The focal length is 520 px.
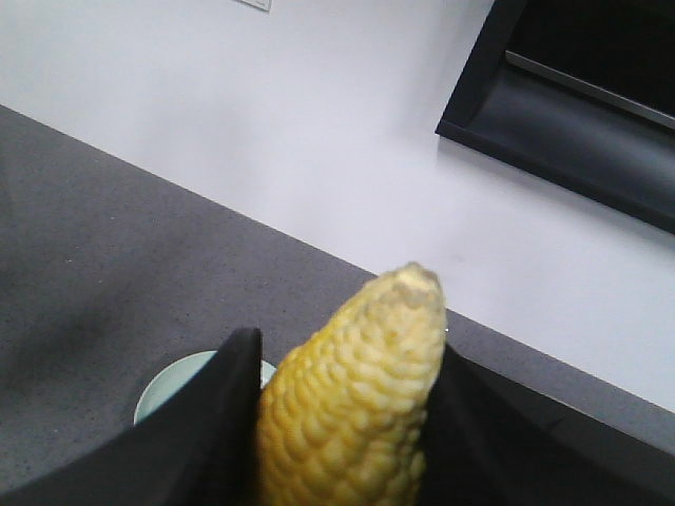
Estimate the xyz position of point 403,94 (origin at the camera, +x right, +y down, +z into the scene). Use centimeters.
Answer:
(9.9, -21.5, 77.7)

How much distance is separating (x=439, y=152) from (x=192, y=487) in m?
0.780

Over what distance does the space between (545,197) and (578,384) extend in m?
0.333

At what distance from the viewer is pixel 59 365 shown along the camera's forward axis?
63.4 centimetres

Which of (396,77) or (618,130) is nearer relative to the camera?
(618,130)

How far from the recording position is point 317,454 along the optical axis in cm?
8.9

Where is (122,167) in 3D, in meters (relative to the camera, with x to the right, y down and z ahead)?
(-0.400, -0.135, 0.981)

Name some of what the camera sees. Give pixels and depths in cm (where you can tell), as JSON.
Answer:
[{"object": "white wall", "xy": [316, 127], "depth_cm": 84.6}, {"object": "pale dish", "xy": [174, 380]}]

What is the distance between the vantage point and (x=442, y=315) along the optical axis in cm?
9.8

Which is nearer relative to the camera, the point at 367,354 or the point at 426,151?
the point at 367,354

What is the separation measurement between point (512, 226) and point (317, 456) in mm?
791

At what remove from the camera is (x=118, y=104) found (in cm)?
94.3

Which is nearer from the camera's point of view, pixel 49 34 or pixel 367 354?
pixel 367 354

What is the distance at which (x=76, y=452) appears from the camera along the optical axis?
56.1 centimetres

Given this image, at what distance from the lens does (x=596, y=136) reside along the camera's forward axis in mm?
681

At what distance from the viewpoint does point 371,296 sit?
10.1cm

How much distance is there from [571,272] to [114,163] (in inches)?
32.45

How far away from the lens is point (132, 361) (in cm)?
66.7
